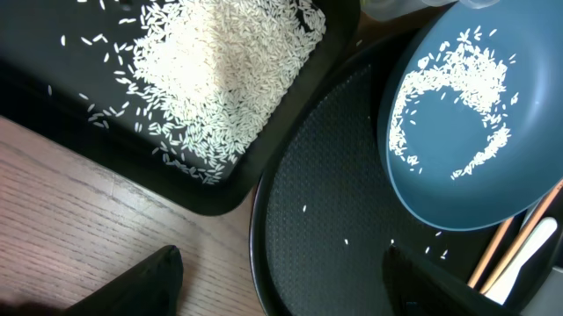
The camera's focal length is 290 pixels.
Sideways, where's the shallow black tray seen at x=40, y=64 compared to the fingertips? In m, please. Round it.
Left: 0.16 metres
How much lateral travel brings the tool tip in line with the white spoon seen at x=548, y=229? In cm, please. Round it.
Right: 30 centimetres
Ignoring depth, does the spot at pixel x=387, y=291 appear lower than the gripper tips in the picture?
Yes
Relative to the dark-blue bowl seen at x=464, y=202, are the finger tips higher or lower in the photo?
Lower
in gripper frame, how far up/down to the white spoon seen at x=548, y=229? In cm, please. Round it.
Down: 14 centimetres
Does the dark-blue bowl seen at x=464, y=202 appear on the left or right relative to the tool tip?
Right
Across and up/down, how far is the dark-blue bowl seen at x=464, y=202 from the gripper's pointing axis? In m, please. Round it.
Right: 0.17 metres, down: 0.09 metres
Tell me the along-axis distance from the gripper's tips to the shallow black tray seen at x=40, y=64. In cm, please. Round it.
About 13 centimetres
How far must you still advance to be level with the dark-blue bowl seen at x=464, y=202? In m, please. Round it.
About 0.16 metres
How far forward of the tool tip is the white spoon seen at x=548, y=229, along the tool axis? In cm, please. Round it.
About 18 centimetres
